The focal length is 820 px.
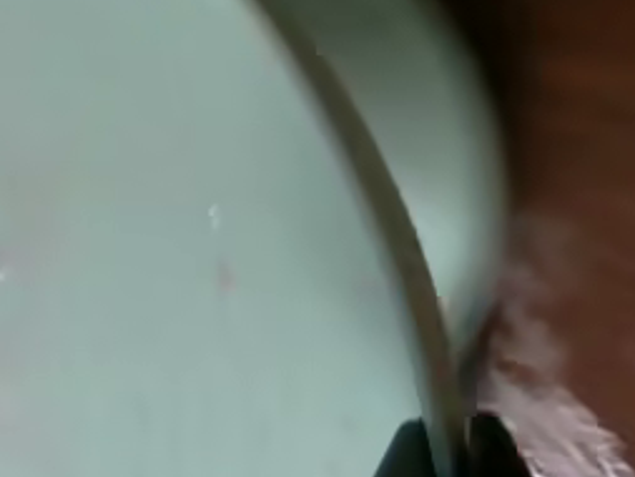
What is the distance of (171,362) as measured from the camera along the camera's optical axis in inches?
4.30

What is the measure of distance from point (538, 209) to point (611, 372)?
6.5 cm

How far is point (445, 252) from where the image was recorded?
0.297 meters

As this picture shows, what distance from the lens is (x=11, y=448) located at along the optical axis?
0.127 m

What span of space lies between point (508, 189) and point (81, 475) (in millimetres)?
204

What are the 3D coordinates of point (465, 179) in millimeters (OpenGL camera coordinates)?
(54, 21, -290)

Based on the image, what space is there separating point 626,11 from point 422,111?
7.9 cm

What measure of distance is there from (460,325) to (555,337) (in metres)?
0.036

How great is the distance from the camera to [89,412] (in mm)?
119

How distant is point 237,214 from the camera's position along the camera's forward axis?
97 millimetres

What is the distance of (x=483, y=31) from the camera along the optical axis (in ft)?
0.929

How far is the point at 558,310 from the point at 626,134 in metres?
0.069

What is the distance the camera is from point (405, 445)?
0.278 feet

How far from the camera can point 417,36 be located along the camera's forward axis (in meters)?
0.286

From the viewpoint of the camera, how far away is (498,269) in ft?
0.986

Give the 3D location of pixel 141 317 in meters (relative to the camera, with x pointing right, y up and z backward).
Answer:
(-0.022, -0.010, -0.109)

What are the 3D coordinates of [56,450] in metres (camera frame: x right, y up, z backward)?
(-0.036, -0.030, -0.124)

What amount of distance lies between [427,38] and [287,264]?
20.7 centimetres
